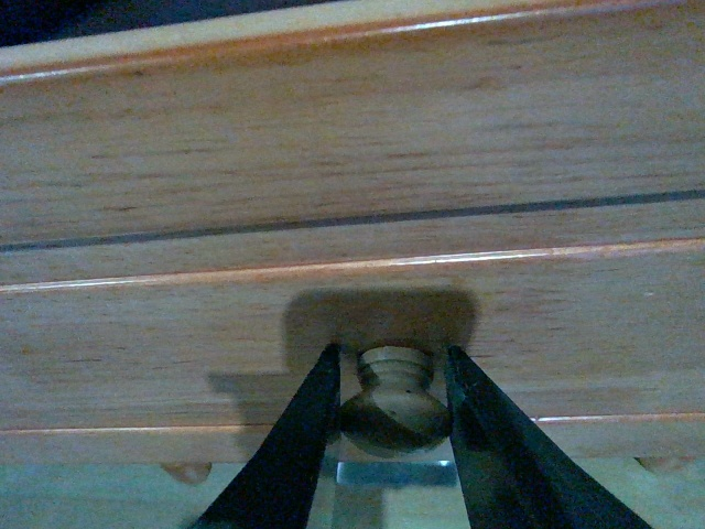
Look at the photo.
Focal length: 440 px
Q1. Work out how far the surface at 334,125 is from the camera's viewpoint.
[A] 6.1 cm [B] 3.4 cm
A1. A

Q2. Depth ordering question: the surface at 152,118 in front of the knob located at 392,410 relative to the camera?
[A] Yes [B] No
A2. A

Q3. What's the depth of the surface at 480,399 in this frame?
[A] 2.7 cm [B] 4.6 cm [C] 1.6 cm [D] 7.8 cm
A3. D

